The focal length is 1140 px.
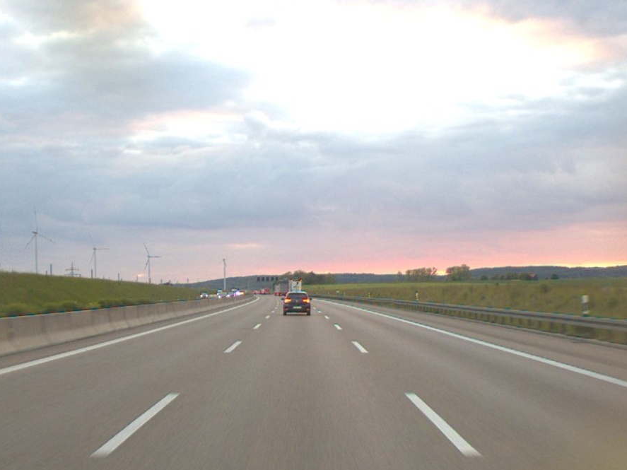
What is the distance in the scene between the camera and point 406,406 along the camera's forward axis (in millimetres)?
14764

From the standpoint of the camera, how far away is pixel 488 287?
7760 centimetres

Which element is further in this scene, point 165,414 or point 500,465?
point 165,414

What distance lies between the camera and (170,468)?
9.64 m

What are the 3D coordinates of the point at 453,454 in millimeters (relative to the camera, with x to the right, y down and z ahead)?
(1282, 1915, 10358)

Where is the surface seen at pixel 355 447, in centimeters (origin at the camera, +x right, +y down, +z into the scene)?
(40, 197, 1102)

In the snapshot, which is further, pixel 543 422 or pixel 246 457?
pixel 543 422

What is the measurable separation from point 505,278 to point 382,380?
5205cm

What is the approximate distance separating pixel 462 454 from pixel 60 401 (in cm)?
703

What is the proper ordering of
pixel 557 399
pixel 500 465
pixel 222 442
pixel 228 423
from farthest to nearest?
pixel 557 399, pixel 228 423, pixel 222 442, pixel 500 465

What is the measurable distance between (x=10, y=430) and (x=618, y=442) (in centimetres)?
635

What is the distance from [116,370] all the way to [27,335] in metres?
7.54

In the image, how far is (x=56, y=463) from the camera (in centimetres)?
986

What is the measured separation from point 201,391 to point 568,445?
712cm

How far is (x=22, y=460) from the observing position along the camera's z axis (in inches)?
397

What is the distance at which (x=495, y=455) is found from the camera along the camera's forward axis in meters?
10.3

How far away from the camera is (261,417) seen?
13.4m

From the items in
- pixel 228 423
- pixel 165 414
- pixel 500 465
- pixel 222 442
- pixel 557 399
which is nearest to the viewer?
pixel 500 465

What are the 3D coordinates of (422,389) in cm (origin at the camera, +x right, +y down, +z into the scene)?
(166, 223, 1726)

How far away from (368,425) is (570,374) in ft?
29.1

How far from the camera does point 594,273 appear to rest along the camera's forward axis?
5162 cm

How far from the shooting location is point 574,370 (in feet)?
70.2
